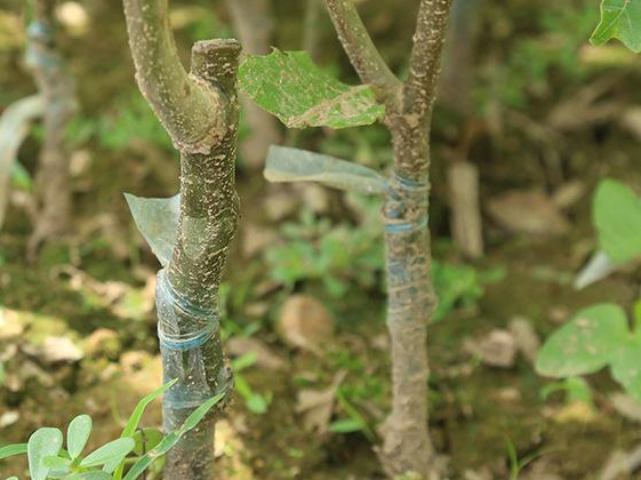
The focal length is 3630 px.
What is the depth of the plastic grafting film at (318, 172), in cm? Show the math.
Edge pixels: (265, 162), (387, 179)
Actual size ≈ 4.3 cm
Apparent size = √((387 − 265)² + (179 − 162)²) = 123 px
Depth = focal length × actual size ÷ apparent size = 3630 × 4.3 ÷ 123 = 126.9 cm
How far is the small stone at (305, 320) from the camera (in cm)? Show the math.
Edge pixels: (305, 294), (305, 351)
Actual size ≈ 2.2 cm
Apparent size = 351 − 294 = 57 px
Depth = focal length × actual size ÷ apparent size = 3630 × 2.2 ÷ 57 = 140.1 cm
